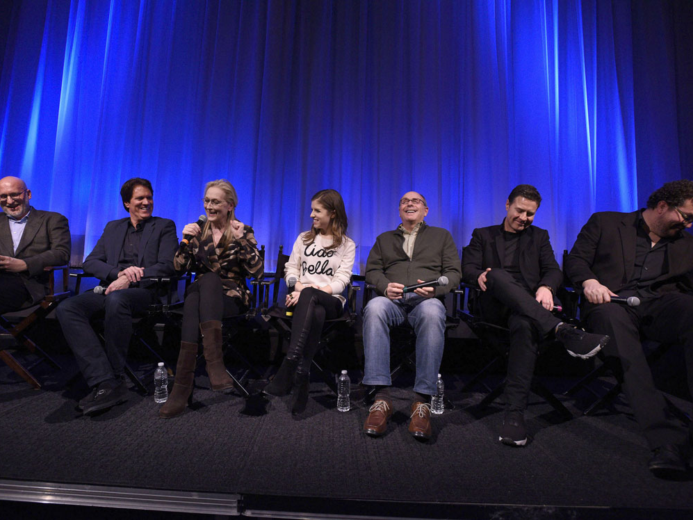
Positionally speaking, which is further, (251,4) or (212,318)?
(251,4)

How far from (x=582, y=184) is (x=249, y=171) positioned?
334 cm

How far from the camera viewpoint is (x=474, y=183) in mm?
3881

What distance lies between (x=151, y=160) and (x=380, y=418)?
3423 mm

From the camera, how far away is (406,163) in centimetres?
390

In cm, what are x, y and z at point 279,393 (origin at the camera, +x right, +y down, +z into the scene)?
(-41, 80, 224)

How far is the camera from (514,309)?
2436 mm

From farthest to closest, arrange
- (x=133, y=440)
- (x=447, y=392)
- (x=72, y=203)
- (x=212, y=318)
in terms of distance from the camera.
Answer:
(x=72, y=203) → (x=447, y=392) → (x=212, y=318) → (x=133, y=440)

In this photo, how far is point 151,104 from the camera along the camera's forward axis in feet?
12.7

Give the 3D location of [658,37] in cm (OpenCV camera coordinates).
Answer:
(307, -220, 395)

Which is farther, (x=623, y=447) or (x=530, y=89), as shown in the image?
(x=530, y=89)

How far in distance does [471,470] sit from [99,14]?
17.5 feet

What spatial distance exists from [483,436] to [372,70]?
11.5ft

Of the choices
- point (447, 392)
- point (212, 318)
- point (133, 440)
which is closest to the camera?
point (133, 440)

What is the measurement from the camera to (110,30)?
391cm

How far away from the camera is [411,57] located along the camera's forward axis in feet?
13.0

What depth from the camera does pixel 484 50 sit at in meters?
4.01

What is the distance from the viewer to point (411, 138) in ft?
12.9

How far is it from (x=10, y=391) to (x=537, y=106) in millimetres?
5131

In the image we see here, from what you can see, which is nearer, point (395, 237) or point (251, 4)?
point (395, 237)

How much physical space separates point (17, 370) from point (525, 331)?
337cm

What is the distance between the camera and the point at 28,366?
3.02 metres

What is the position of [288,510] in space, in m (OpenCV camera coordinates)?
(-0.24, 1.00, 1.50)
